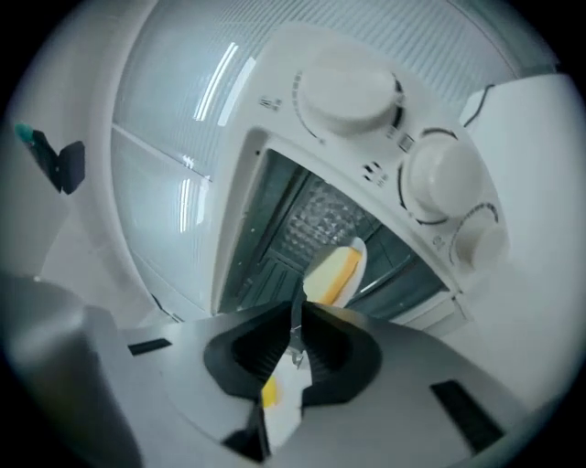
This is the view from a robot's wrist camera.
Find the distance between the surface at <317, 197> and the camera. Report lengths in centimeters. 31.7 centimeters.
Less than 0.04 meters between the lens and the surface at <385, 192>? Nope.
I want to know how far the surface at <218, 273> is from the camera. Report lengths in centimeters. 14.7 centimeters.
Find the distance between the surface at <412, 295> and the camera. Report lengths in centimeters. 13.2 centimeters.
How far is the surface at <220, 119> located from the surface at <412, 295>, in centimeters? 56.1 centimeters.
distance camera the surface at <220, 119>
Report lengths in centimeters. 29.8 centimeters.
